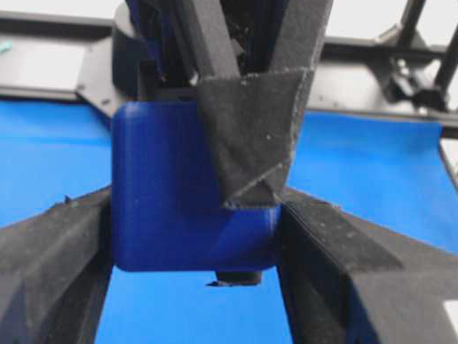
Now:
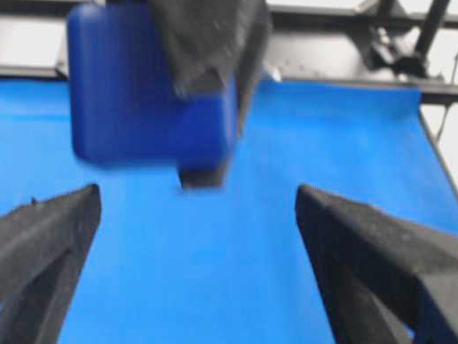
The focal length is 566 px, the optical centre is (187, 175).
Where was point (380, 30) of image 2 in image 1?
[400, 62]
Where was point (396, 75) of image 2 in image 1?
[416, 107]
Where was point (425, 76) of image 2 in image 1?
[446, 110]
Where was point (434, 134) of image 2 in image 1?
[454, 169]
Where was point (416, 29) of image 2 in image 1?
[437, 62]
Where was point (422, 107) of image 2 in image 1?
[442, 141]
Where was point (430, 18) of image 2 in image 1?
[451, 51]
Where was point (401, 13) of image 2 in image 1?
[422, 46]
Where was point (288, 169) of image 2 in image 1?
hidden
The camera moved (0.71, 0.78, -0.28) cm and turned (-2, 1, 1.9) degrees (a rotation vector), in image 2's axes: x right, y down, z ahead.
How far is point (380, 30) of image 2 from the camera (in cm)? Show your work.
In image 1: (400, 62)
Lens distortion: small
Corrected for the turn = (400, 62) rotated by (2, -1, -1.9) degrees = (386, 35)
Disparity in x = 386 - 380 = 6 px, too small to triangulate
Depth by eye ≈ 75.5 cm
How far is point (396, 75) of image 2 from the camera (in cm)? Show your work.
In image 1: (416, 107)
Lens distortion: small
Corrected for the turn = (416, 107) rotated by (2, -1, -1.9) degrees = (403, 80)
Disparity in x = 403 - 396 = 7 px, too small to triangulate
Depth by eye ≈ 69.4 cm
